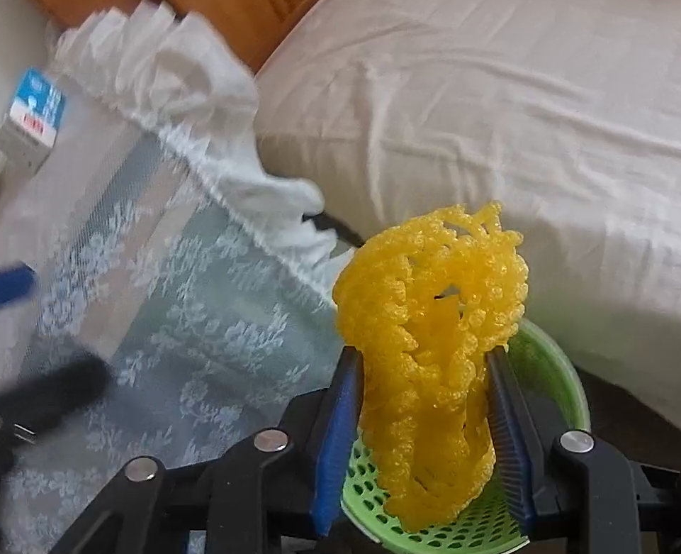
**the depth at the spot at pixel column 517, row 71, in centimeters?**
52.0 centimeters

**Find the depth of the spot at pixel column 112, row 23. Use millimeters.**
390 millimeters

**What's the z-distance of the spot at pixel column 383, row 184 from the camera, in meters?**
0.554 meters

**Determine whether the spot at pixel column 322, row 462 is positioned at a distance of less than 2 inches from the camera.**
no

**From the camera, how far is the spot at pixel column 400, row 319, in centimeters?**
10.8 centimeters

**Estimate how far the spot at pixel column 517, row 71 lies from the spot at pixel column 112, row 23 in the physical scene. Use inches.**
20.9 inches

